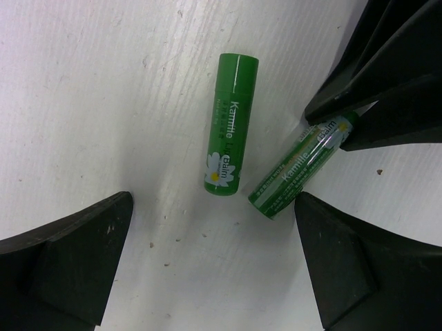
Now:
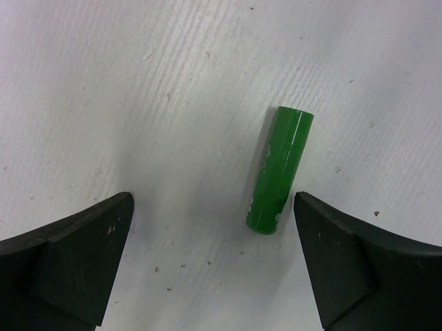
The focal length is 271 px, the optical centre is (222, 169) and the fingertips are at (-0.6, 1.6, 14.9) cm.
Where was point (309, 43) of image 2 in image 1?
out of view
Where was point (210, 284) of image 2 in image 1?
[207, 258]
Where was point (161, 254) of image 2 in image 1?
[155, 230]
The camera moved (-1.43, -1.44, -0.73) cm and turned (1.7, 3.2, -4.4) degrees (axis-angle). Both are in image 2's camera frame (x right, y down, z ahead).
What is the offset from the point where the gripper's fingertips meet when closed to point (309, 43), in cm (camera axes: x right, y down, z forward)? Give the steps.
Same point in image 1: out of view, so can't triangulate
Estimated depth ≈ 14.1 cm
Right of the camera = (x - centre x) · depth / focal length = (309 - 222) · 14.1 / 271 = 4.5 cm
Down from the camera = (y - centre y) · depth / focal length = (43 - 169) · 14.1 / 271 = -6.6 cm
From the fingertips = (right, down, depth) - fingertips = (4.5, -6.6, 14.1) - (-0.6, 1.6, 14.9) = (5.1, -8.2, -0.8) cm
Between the fingers? no
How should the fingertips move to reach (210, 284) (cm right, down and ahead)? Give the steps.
Same point in image 1: (207, 258)
Lens distortion: small
Without the rotation = (207, 258) rotated by (-1.7, -3.2, 4.4) degrees = (184, 265)
Disparity in x = 184 - 210 = -26 px
Pixels from centre = 184 - 222 = -38 px
Depth = (focal length · move right - pixels from centre · move ahead) / disparity = (271 · (-1.43) - (-38) · (-0.73)) / (-26) = (-387.53 - 27.74) / (-26) = -415.27 / (-26) = 16.0 cm
Right of the camera = (x - centre x) · depth / focal length = (210 - 222) · 16.0 / 271 = -0.7 cm
Down from the camera = (y - centre y) · depth / focal length = (284 - 169) · 16.0 / 271 = 6.8 cm
From the fingertips = (right, down, depth) - fingertips = (-0.7, 6.8, 16.0) - (-0.6, 1.6, 14.9) = (-0.1, 5.2, 1.1) cm
Between the fingers? no
